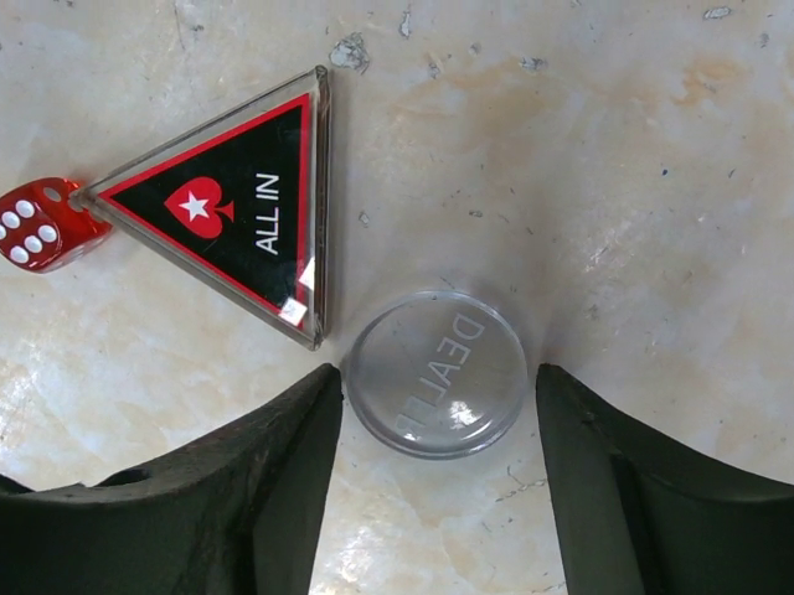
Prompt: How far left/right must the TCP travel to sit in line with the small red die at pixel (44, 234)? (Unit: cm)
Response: 9.2 centimeters to the left, approximately.

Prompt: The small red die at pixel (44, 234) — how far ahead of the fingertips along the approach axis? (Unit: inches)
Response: 0.4 inches more.

